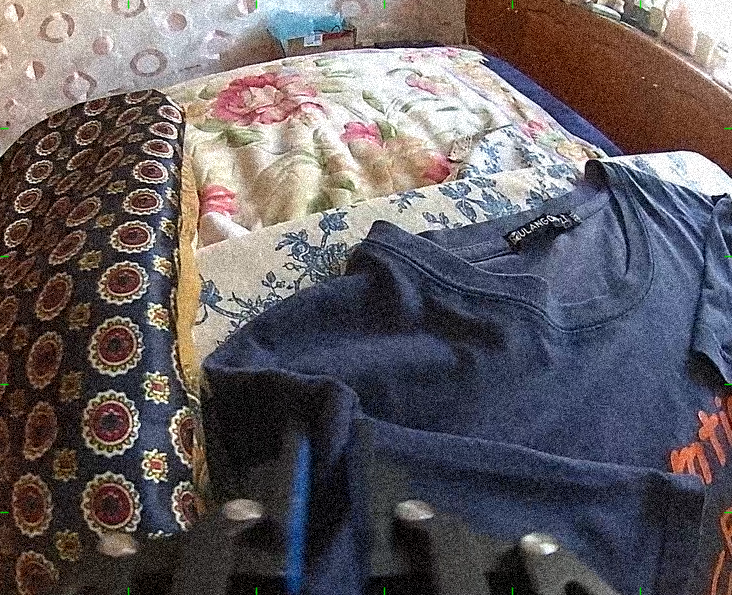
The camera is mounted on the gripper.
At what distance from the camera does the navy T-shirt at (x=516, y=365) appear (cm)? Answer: 15cm
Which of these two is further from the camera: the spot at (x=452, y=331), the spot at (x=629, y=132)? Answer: The spot at (x=629, y=132)
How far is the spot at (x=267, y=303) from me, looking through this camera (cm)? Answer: 18cm
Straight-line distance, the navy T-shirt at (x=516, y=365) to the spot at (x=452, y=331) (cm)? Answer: 3cm
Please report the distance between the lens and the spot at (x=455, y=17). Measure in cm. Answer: 168cm
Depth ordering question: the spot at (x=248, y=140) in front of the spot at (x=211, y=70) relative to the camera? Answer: Yes
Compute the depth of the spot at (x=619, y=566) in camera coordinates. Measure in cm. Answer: 10cm
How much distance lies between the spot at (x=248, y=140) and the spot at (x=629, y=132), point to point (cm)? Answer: 131cm
